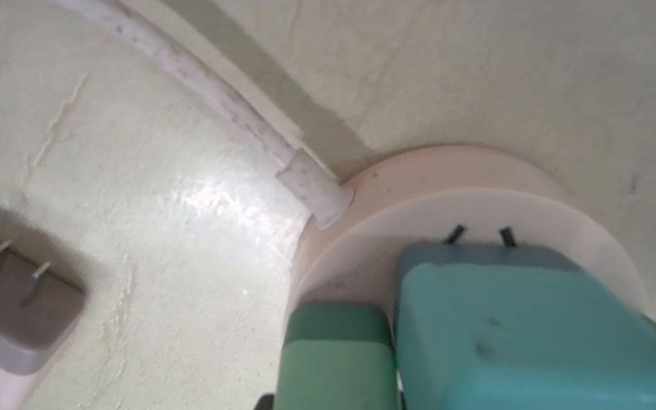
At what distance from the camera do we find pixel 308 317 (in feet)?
0.307

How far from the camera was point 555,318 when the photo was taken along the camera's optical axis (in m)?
0.065

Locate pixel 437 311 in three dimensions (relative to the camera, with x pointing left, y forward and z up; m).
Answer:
(-0.019, 0.068, -0.017)

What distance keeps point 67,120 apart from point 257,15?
0.064 m

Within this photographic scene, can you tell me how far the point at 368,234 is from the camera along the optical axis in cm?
9.3

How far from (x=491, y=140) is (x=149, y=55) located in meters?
0.095

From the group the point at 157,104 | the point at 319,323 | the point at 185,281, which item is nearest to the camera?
the point at 319,323

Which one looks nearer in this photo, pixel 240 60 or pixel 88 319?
pixel 240 60

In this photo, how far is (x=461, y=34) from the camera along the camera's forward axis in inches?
3.93

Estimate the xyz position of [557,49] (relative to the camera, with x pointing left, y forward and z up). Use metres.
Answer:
(-0.060, 0.100, 0.038)

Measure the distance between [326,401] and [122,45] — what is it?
0.324 feet

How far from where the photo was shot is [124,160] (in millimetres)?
120

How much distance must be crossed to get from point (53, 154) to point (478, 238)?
0.410ft

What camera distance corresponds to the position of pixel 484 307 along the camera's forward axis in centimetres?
6.8

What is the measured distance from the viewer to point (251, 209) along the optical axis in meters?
0.125

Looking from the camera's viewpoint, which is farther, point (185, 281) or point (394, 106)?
point (185, 281)

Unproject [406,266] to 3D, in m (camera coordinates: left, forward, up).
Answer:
(-0.018, 0.090, -0.013)

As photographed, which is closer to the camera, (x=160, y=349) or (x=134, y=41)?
(x=134, y=41)

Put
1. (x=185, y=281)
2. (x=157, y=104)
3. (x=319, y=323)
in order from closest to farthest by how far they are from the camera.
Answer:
(x=319, y=323) → (x=157, y=104) → (x=185, y=281)

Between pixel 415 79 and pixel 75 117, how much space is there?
98mm

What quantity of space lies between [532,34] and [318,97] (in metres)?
0.057

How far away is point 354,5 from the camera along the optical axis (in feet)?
0.323

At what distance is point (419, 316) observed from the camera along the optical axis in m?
0.070
